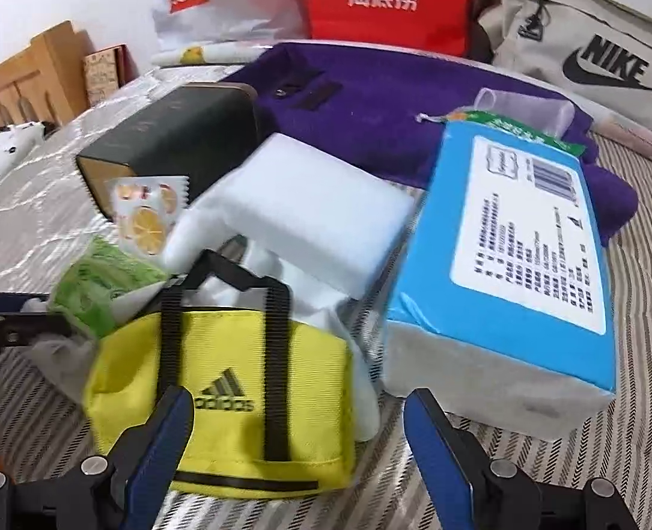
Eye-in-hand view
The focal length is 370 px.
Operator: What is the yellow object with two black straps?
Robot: A small Adidas bag
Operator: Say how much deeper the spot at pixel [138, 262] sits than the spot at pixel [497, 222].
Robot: 4.3 centimetres
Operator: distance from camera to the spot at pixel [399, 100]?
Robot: 34.9 centimetres
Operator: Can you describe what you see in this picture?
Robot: A small yellow Adidas bag, a blue and white package, a white block, a dark book-like object, small packets and purple fabric lie on a striped bed cover, with a pale Nike bag and other bags behind them.
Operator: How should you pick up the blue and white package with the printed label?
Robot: Grip it gently by its two long sides so the soft wrapping isn't crushed or torn.
